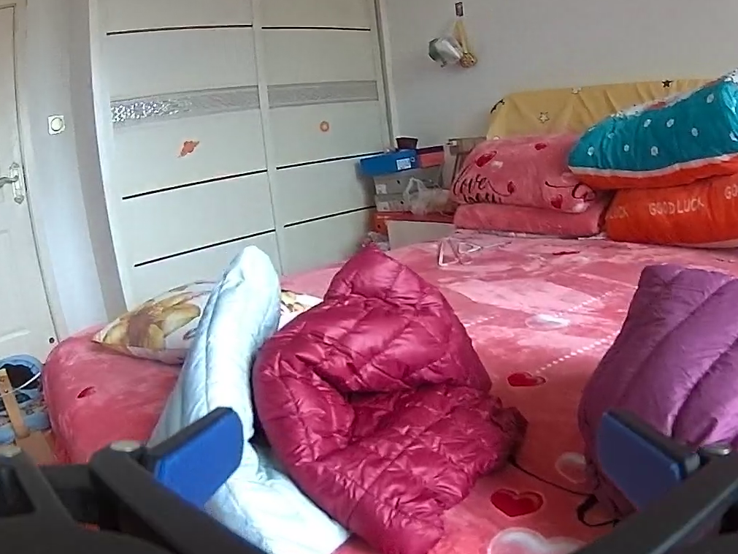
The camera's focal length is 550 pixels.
Operator: If you ran np.flipud on the photo, which side would the purple puffer jacket @ column 715, row 359 appear on, left or right?
Robot: right
Operator: Which half of the frame is the worse place to drop a tool that must not touch the purple puffer jacket @ column 715, row 359, right or left?
Robot: right
